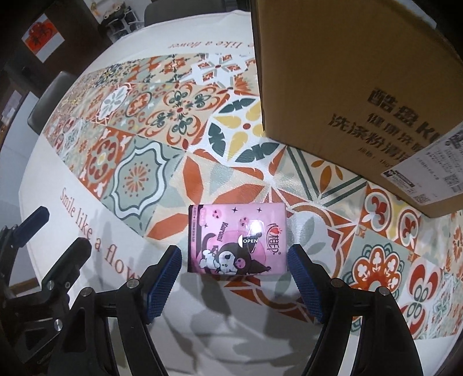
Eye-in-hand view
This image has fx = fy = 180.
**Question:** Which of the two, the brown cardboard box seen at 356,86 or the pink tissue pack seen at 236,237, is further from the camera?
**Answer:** pink tissue pack

